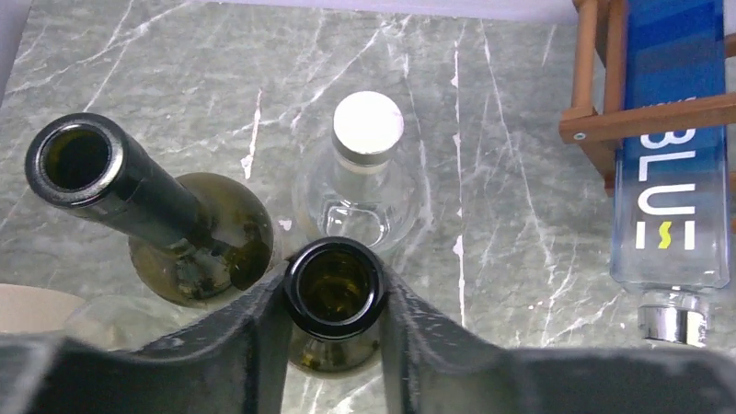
Would the silver cap at (672, 325) need to be nudged right or left to be horizontally centred in the image? -> left
Going sideways, which direction moves the gripper toward the blue bottle at (672, 220): right or left? -> right
On the screen, to get to the blue bottle at (672, 220), which vertical direction does the silver cap at (672, 325) need to take? -> up
